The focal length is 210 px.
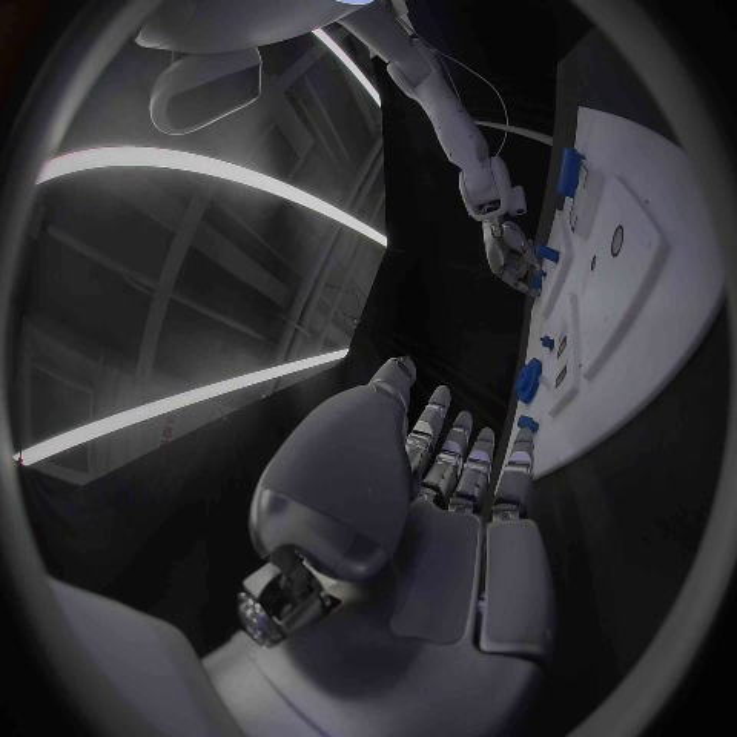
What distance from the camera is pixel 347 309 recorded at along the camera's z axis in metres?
3.235

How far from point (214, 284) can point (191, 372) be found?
0.788 m

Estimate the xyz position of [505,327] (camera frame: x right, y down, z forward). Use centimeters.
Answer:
(86.3, -21.7, 115.8)

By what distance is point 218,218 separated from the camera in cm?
149.1

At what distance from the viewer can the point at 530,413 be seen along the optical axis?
0.779 ft

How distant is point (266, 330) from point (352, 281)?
56.58 inches

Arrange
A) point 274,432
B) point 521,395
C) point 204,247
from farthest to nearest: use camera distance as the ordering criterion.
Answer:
point 204,247 → point 274,432 → point 521,395

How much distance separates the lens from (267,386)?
2.376 metres

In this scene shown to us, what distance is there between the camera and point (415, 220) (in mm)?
1451

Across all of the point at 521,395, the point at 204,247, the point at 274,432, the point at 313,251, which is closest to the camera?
the point at 521,395

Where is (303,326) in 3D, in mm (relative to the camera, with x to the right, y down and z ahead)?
(-846, -437, 2487)

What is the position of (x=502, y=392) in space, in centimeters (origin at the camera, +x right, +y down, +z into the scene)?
(81.3, 11.0, 113.0)

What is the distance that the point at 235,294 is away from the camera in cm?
190.2

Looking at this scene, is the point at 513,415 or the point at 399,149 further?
the point at 399,149

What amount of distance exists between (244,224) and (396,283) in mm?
1646

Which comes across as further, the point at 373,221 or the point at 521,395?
the point at 373,221

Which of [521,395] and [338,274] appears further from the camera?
[338,274]

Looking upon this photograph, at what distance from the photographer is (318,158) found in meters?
2.111

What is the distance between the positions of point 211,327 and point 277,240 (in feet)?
3.509

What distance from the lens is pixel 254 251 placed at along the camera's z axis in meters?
1.904

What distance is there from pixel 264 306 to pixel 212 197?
1139mm

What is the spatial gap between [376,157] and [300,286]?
2027mm

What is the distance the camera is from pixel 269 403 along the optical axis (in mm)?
1122
